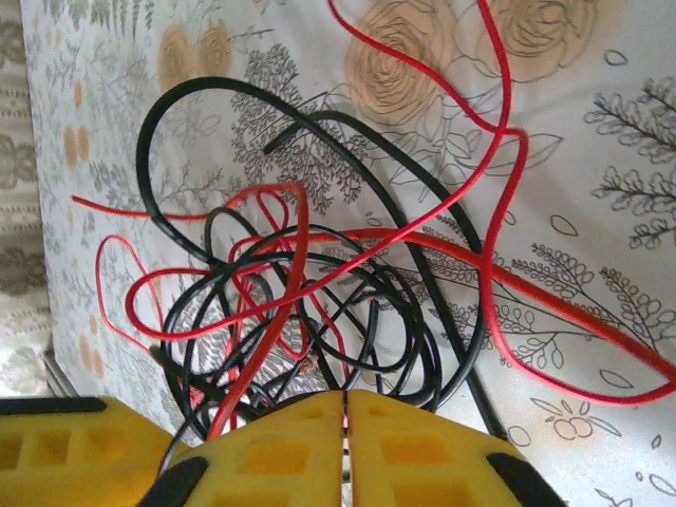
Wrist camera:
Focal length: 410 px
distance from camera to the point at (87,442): 11.3 centimetres
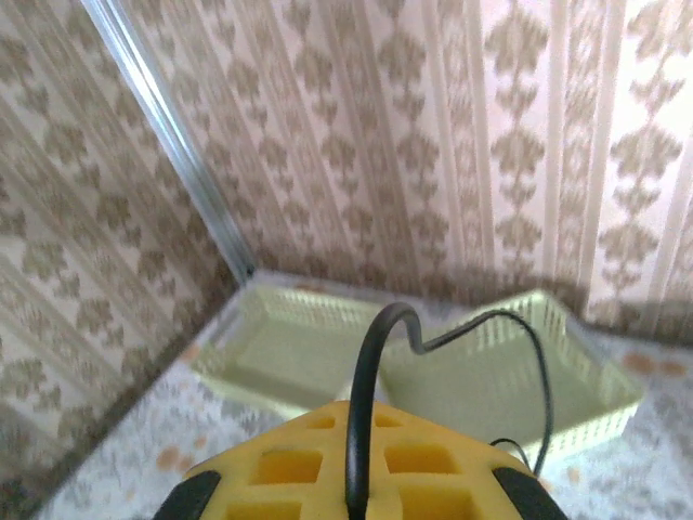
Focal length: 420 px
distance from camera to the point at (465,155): 59.7 centimetres
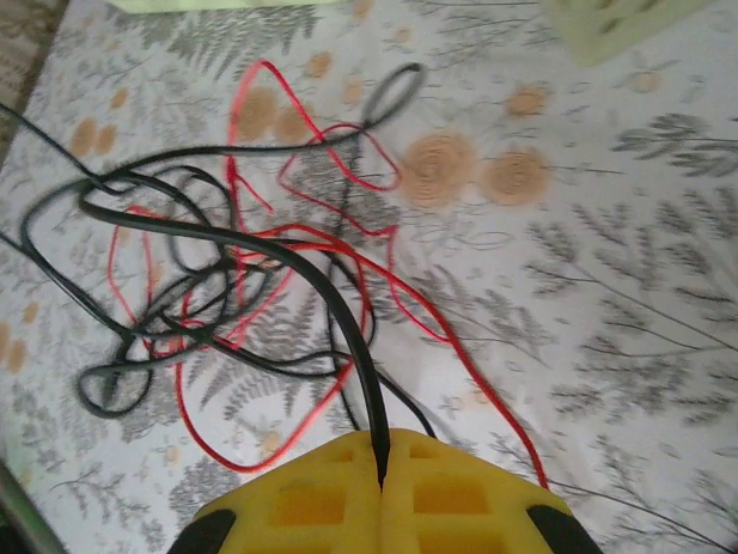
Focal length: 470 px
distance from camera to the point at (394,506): 6.3 centimetres
